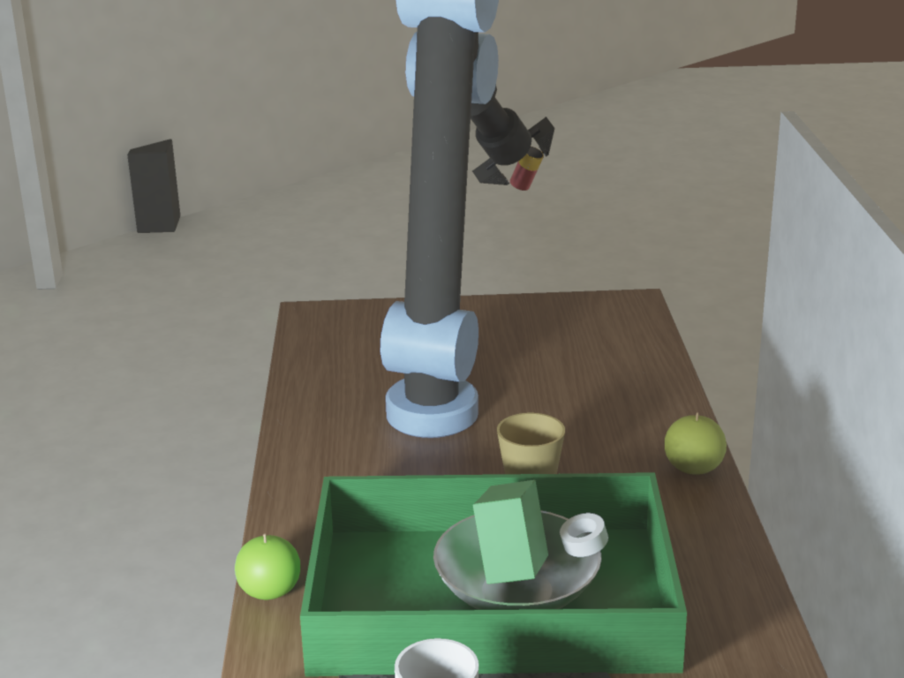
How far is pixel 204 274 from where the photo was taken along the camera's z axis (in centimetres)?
395.1

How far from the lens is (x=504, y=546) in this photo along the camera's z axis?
1.472m

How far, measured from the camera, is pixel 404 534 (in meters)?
1.636

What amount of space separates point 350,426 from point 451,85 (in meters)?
0.473

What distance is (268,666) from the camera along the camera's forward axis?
1432 millimetres

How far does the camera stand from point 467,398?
186.2 centimetres

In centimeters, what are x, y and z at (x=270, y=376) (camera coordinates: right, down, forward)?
(-25.9, 5.4, 200.5)

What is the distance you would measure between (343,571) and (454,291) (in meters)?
0.414

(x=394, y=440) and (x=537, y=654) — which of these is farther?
(x=394, y=440)

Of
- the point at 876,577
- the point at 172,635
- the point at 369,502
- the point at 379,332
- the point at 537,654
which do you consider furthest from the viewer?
the point at 172,635

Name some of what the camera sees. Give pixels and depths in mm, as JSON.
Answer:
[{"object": "battery", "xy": [526, 169], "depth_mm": 2129}]

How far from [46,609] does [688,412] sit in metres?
1.324

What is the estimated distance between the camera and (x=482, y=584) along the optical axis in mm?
1539

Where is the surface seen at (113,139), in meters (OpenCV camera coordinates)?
(-0.989, -0.584, 4.108)

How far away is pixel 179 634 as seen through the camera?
2.503m

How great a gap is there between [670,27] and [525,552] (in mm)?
4514

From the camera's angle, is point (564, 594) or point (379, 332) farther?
point (379, 332)

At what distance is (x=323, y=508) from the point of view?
155.8 centimetres
